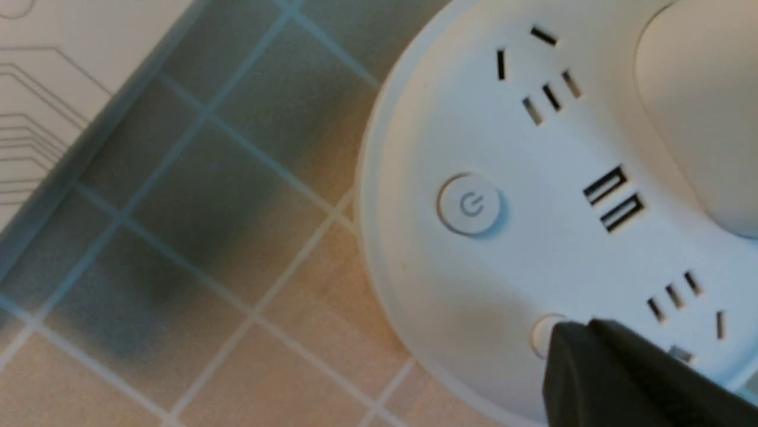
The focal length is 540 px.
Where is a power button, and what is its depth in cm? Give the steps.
Location: (471, 205)
Edge pixels: (440, 192), (498, 216)
Apparent span = sqrt((498 - 440)^2 + (216 - 192)^2) = 63 px
Real span ≈ 1.6 cm
Distance from the camera = focal length * real span / apparent span = 540 * 1.6 / 63 = 13.7 cm
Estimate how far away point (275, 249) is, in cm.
15.9
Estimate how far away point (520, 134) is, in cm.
13.4
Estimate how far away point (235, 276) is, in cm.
15.8
